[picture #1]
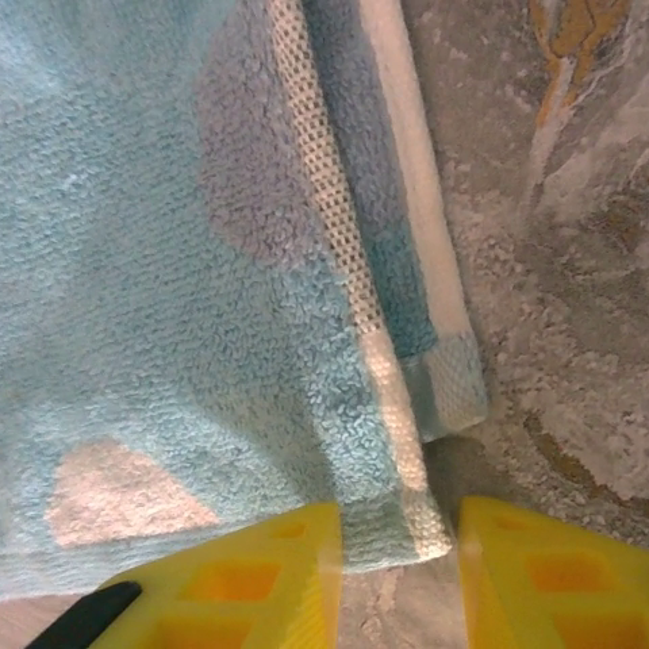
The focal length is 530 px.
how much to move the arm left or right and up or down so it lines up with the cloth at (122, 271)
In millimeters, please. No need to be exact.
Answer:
Jog 54 millimeters left and 38 millimeters up.
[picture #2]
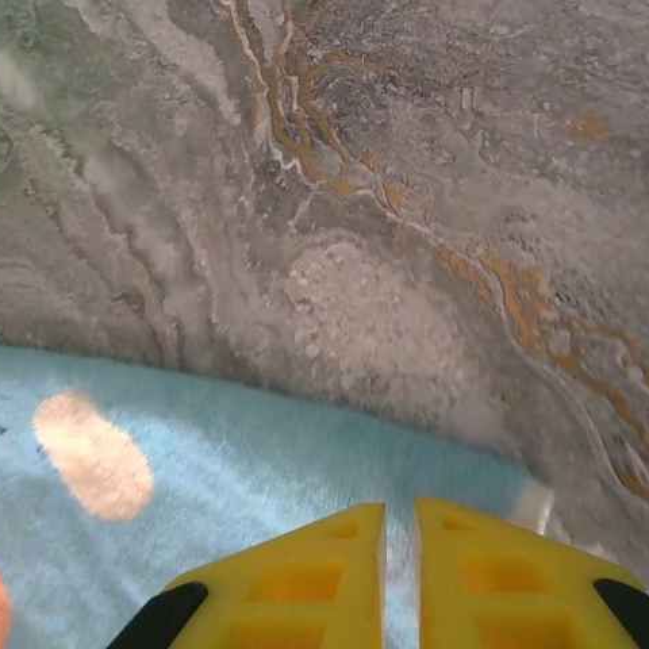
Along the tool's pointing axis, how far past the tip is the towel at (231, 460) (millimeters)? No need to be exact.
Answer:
It's 45 millimeters.
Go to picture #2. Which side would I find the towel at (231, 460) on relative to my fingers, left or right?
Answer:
Left, as far as I can tell.
